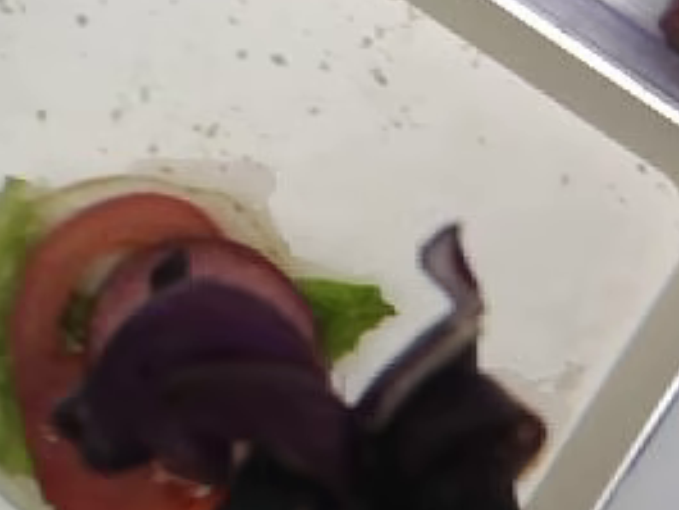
What depth does the camera see the spot at 11,226 at in centimetres?
=> approx. 30.3 centimeters
How far is the spot at 570,73 located from the spot at 667,477 in centimetres?
=> approx. 11.8 centimeters
What's the depth to the spot at 677,470 in centimetres?
=> approx. 35.6 centimeters
I'd like the distance from the camera to the spot at 570,73. Give it in centimetres.
=> approx. 33.0 centimeters
What distance is the spot at 400,270 from the camera at in centimetres?
=> approx. 34.2 centimeters
Using depth, how far is the spot at 677,470 from the spot at 11,226 in centimetres?
=> approx. 19.4 centimeters
